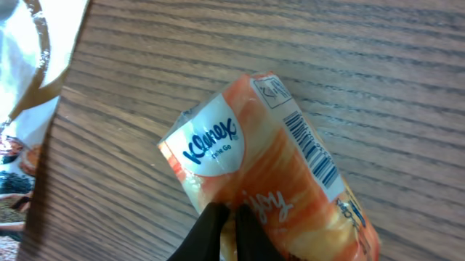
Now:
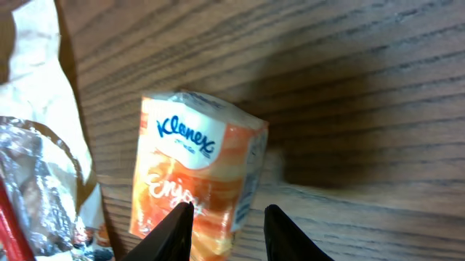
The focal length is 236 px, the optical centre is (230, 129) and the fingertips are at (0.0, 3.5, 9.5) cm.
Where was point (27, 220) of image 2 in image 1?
out of view
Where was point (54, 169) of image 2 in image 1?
[10, 48]
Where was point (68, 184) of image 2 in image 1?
[20, 77]
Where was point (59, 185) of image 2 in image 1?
[7, 71]
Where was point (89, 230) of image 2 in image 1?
[18, 144]
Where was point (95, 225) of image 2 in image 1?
[28, 143]
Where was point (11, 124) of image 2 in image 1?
out of view
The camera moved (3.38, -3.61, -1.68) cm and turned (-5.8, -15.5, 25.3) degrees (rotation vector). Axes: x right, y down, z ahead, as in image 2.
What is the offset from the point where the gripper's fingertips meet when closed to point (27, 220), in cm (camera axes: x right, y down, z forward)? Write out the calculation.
Match in image 1: out of view, so can't triangulate
Depth ≈ 15.3 cm
Right of the camera = (x − centre x) × depth ÷ focal length = (27 − 230) × 15.3 ÷ 236 = -13.2 cm
Down from the camera = (y − centre y) × depth ÷ focal length = (220 − 129) × 15.3 ÷ 236 = 5.9 cm
From the fingertips = (right, down, depth) − fingertips = (-13.2, 5.9, 15.3) − (0.0, 3.5, 9.5) = (-13.2, 2.4, 5.8) cm
Is that point where the fingertips would close? no
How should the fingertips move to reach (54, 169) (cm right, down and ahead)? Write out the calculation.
Match in image 1: (10, 48)
Lens distortion: small
Corrected for the turn = (10, 48) rotated by (5.8, 15.5, -25.3) degrees = (89, 113)
Shift in y = 113 − 169 = -56 px
Pixels from centre = 113 − 129 = -16 px
Depth = (focal length × move down − pixels from centre × move ahead) ÷ shift = (236 × (-3.61) − (-16) × (-1.68)) ÷ (-56) = (-851.96 − 26.88) ÷ (-56) = -878.84 ÷ (-56) = 15.7 cm
Right of the camera ≈ -11.9 cm
Down from the camera ≈ 2.7 cm
From the fingertips = (right, down, depth) − fingertips = (-11.9, 2.7, 15.7) − (0.0, 3.5, 9.5) = (-11.9, -0.8, 6.2) cm
Is that point where the fingertips would close? no
